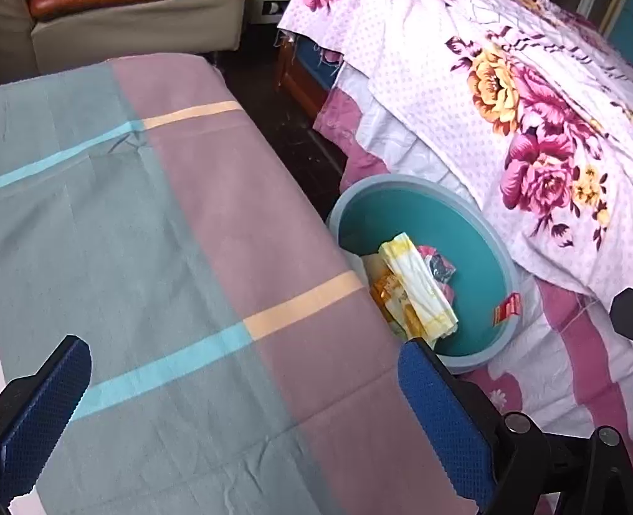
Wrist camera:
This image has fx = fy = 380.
depth separation pixel (275,310) to pixel (348,164)	44.0 centimetres
how much farther pixel (379,10) is than pixel (550,306)	11.3 centimetres
pixel (456,206) distance to camera	45.2 centimetres
depth diff pixel (443,260) - pixel (125,385)	26.6 centimetres
direct distance pixel (275,310)–pixel (348,164)	49.2 centimetres
